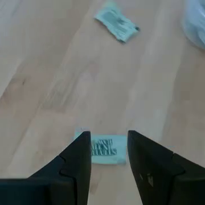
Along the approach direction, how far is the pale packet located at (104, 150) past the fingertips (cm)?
About 6.5cm.
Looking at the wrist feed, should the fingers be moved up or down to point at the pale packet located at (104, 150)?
Down.
